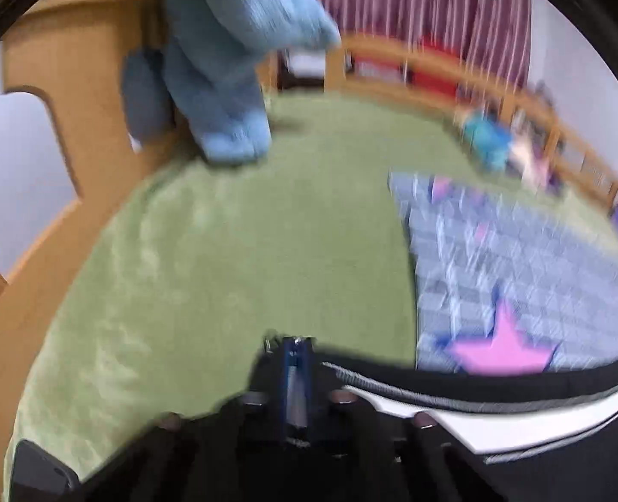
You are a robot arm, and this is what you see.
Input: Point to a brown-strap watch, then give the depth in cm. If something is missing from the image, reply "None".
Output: None
Input: Check: the spot at (x=277, y=90) nearer than 200 cm to camera?
Output: Yes
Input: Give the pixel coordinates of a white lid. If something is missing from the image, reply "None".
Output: None
Input: Where in the image can you see a green bedspread? If something is missing from the image, reply "None".
Output: (x=233, y=259)
Input: Now determine: the spot at (x=477, y=342) or the spot at (x=256, y=158), which is farther from the camera? Answer in a sentence.
Output: Of the spot at (x=477, y=342) and the spot at (x=256, y=158), the more remote from the camera is the spot at (x=256, y=158).
